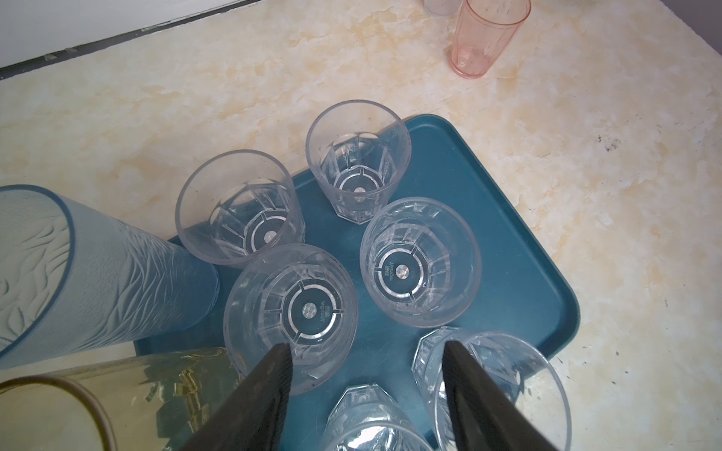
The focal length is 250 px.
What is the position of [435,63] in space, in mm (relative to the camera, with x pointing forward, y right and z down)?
(352, 97, -195)

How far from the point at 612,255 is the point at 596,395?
0.14m

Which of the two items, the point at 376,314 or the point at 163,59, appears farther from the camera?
the point at 163,59

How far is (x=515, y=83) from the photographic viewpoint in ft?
1.13

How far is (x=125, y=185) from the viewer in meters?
0.28

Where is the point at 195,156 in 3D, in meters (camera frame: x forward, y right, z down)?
(0.296, -0.199, -0.062)

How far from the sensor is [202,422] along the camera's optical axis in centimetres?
15.4

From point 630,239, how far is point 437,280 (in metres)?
0.24

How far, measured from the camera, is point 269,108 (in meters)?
0.32

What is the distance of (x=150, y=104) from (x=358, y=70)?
0.872ft

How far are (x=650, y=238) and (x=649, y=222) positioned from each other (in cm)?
1.8

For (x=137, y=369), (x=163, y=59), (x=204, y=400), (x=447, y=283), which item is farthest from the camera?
(x=163, y=59)

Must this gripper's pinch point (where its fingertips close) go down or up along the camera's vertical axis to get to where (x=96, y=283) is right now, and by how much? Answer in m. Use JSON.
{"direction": "up", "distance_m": 0.018}

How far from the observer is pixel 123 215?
10.71 inches

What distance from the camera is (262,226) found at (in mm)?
265

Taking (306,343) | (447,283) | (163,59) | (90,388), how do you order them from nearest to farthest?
(90,388) → (447,283) → (306,343) → (163,59)

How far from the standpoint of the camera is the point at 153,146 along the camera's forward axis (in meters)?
0.30

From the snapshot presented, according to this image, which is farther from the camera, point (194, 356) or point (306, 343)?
point (306, 343)

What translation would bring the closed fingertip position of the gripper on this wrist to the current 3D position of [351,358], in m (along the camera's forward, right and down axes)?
(0.140, -0.012, 0.074)

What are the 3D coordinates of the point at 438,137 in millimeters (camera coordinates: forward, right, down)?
(310, 89, -88)

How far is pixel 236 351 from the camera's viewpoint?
15.3cm

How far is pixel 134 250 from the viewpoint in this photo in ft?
0.50

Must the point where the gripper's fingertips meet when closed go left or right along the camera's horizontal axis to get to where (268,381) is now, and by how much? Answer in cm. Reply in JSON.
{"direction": "left", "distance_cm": 2.8}

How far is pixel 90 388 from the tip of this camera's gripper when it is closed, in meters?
0.11

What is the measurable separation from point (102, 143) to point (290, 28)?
0.898ft

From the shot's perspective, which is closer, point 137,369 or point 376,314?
point 137,369

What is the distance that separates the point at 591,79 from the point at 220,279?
528 millimetres
